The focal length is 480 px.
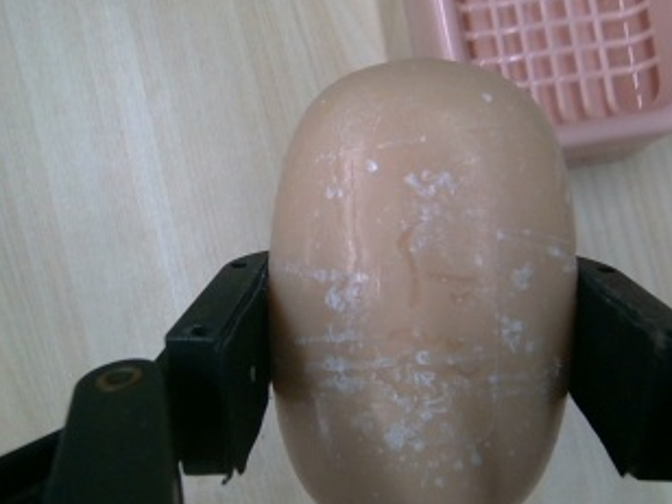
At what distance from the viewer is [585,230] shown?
17.0 cm

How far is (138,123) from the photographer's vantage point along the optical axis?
0.18 m

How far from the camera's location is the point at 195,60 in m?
0.18

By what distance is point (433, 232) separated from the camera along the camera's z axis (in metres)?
0.07

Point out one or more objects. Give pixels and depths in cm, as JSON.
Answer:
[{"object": "pale peach soap", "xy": [422, 280], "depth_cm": 7.0}]

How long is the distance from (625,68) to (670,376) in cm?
13.4

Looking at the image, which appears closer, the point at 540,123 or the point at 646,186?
the point at 540,123

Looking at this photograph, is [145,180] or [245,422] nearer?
[245,422]

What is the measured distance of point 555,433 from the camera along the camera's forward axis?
0.262 ft

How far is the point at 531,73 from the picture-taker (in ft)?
0.51

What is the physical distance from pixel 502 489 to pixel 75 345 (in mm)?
157

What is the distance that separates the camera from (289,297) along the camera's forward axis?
78 millimetres

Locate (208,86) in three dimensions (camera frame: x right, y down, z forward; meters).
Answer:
(-0.047, -0.061, 0.177)

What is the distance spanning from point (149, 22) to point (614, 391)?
189mm

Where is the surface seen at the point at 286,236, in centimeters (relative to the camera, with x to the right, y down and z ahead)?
(-0.8, -0.3, 7.8)

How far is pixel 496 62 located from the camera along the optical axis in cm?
15.5
